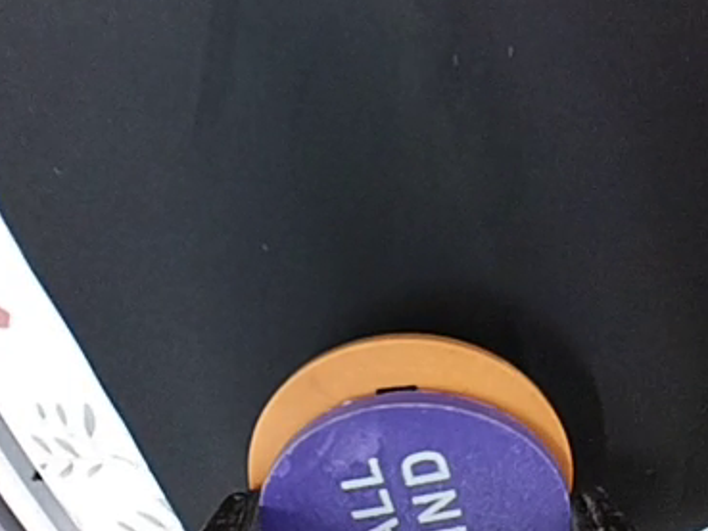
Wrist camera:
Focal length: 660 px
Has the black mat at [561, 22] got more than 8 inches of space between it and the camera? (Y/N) N.
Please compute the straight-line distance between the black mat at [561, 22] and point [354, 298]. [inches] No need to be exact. About 2 inches.
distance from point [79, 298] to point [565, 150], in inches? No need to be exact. About 3 inches.
